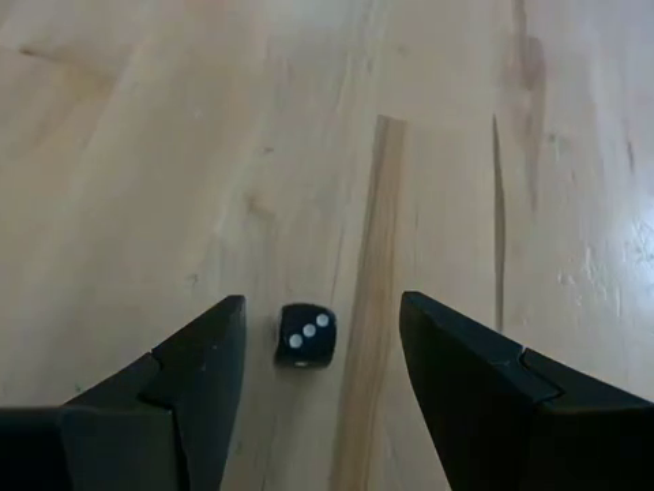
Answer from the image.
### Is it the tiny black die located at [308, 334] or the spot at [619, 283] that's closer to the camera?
I'd say the tiny black die located at [308, 334].

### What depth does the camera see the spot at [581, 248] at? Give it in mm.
Roughly 153 millimeters from the viewpoint.

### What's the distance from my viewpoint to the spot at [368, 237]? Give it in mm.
Roughly 136 millimeters.

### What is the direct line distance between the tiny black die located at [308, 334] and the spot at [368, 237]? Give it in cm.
4.1 centimeters or so.

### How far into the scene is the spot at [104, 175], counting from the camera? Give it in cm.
About 12.4 centimeters from the camera.

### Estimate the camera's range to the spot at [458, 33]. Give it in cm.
Depth: 18.4 centimeters.

